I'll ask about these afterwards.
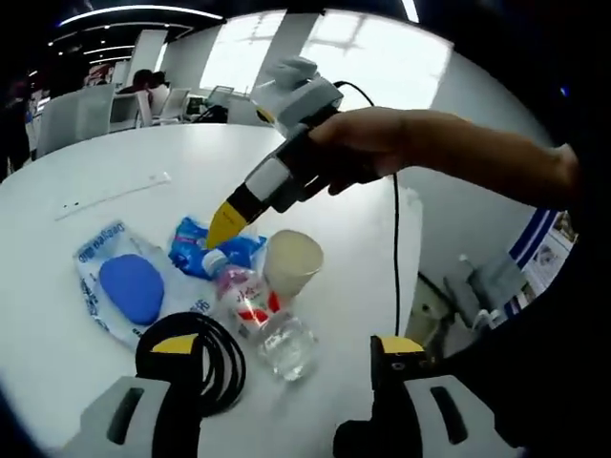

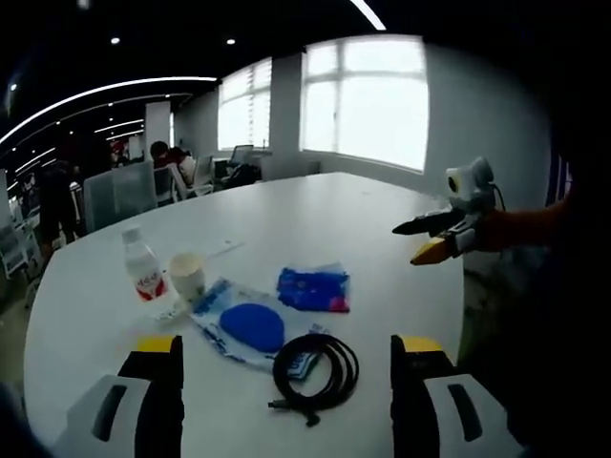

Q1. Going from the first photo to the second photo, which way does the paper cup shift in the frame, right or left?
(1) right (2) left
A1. (2) left

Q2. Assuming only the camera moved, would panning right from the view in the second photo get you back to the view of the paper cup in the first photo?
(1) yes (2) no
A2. (2) no

